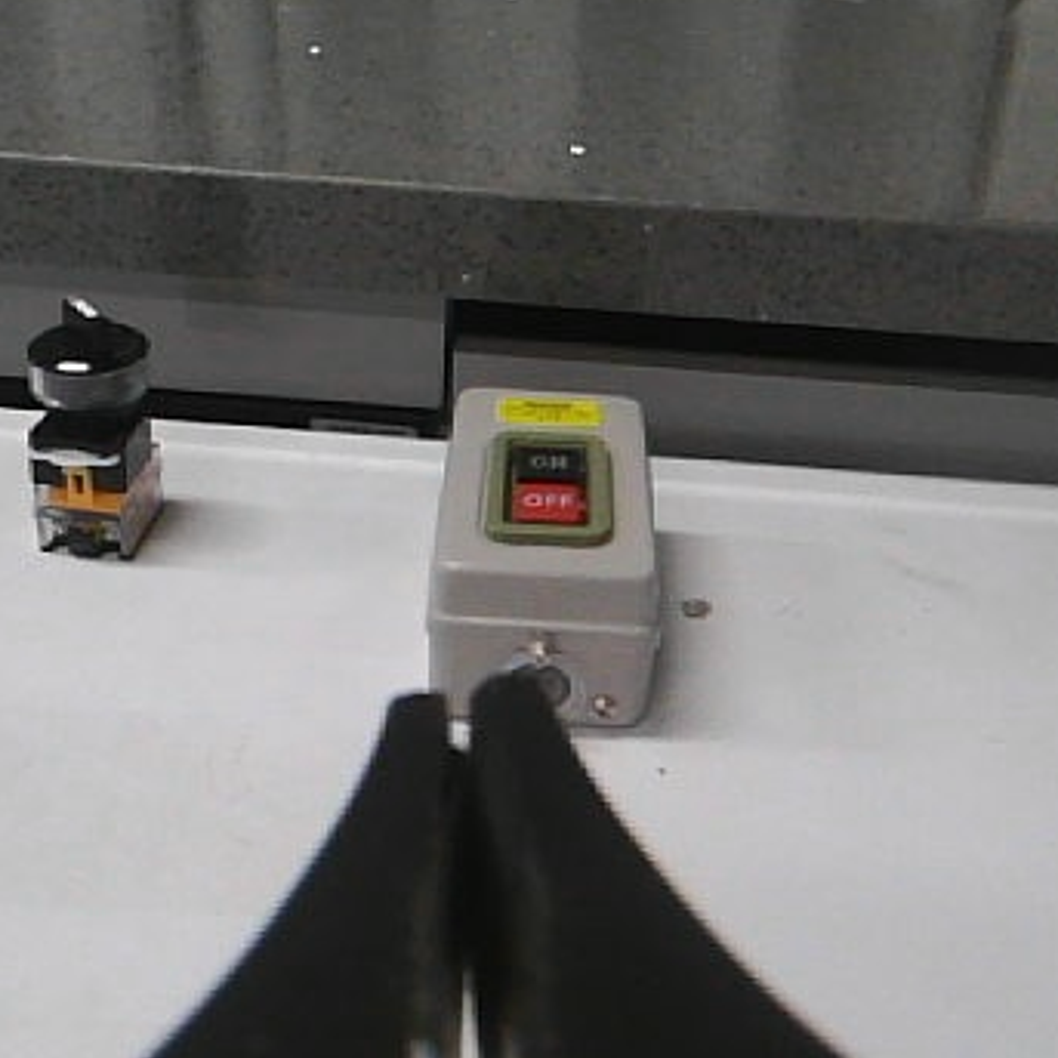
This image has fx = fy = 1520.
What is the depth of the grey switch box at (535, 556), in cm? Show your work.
True size ≈ 5.6 cm
Edge pixels: (433, 556), (655, 556)
Apparent size = 655 - 433 = 222 px
Depth = focal length · true size / apparent size = 1520 · 5.6 / 222 = 38.3 cm
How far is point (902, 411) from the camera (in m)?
0.524
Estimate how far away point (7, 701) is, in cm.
40.0
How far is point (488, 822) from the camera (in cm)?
9.1
